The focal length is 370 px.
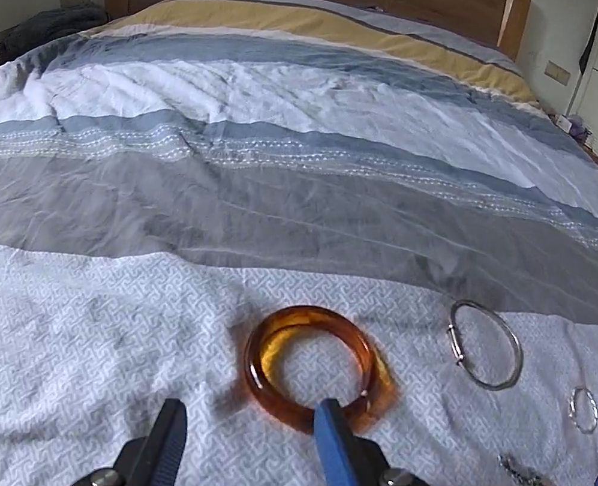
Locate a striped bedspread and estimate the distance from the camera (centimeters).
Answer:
(47, 327), 17.6 centimeters

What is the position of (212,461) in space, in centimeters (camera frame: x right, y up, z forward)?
(-3.8, -9.7, 14.0)

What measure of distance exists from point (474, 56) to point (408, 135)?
98.9cm

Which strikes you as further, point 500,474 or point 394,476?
point 500,474

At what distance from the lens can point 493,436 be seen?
175 mm

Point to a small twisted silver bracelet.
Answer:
(571, 405)

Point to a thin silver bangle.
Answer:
[462, 356]

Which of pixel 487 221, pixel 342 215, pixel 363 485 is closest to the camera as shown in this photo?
pixel 363 485

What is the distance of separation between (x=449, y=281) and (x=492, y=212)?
165mm

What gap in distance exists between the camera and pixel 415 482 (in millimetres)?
69

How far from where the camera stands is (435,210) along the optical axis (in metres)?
0.34

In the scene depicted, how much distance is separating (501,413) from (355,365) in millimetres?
104

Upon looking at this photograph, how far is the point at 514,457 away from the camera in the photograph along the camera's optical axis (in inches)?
6.52

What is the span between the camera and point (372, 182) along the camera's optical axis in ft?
1.17

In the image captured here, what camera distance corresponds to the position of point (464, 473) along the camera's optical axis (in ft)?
0.51

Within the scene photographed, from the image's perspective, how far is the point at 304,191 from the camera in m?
0.32

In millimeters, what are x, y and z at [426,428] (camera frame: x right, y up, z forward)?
(72, -96, 173)

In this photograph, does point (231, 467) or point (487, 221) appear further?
point (487, 221)

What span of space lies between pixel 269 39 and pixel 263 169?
2.418ft

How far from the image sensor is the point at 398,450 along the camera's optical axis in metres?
0.16

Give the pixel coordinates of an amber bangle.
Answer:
[260,369]
